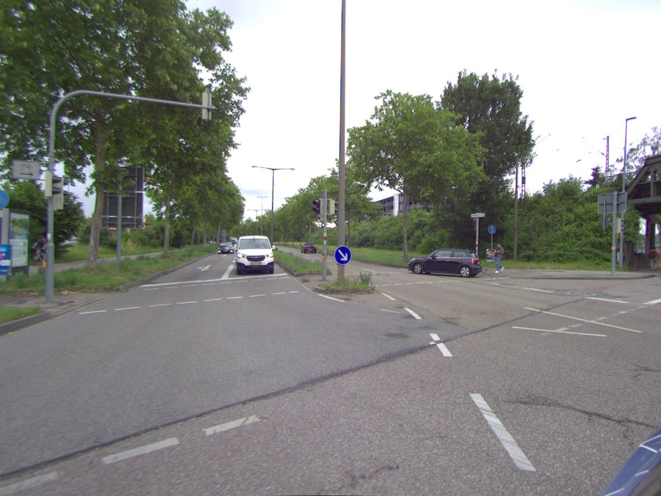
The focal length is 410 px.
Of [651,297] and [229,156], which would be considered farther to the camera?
[229,156]

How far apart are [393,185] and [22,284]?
25.8 meters

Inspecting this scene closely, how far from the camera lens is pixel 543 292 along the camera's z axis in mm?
14425

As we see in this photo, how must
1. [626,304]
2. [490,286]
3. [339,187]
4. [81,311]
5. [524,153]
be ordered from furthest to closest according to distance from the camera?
[339,187] → [524,153] → [490,286] → [626,304] → [81,311]

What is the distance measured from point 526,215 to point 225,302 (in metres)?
36.6

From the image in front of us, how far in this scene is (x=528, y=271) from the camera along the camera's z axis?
25.0 m

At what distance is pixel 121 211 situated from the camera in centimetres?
1986

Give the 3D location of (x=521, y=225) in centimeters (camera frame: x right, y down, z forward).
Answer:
(1687, -190, 3649)

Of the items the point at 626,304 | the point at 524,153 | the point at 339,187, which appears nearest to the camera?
the point at 626,304

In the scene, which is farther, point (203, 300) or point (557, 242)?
point (557, 242)

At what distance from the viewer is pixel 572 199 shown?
1435 inches

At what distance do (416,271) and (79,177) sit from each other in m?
17.6

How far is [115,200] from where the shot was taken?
1996 cm

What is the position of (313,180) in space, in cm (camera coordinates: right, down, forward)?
(-271, -1011, 6383)

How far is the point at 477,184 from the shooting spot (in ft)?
100

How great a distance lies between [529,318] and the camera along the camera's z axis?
28.7ft

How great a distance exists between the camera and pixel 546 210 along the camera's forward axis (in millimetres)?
36095

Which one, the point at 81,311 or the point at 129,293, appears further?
the point at 129,293

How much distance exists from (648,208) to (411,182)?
24980 millimetres

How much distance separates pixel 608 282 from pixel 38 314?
71.1 feet

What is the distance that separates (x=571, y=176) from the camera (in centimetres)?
3734

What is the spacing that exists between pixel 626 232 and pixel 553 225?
594 cm

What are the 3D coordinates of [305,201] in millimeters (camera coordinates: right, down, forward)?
(-3826, -6907, 62723)
